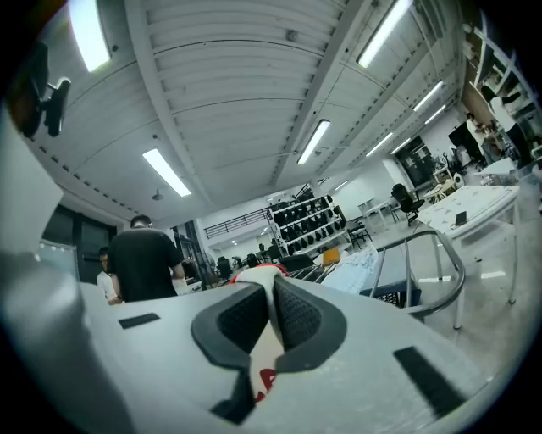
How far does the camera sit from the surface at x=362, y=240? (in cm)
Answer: approximately 365.6 cm
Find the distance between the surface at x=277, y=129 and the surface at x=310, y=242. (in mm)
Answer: approximately 2715 mm
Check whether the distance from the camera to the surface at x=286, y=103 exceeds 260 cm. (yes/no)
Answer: no
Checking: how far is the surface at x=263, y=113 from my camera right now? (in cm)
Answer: approximately 165.2 cm
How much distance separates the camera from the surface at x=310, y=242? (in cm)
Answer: approximately 319.8 cm
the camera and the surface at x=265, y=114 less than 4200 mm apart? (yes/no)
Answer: yes
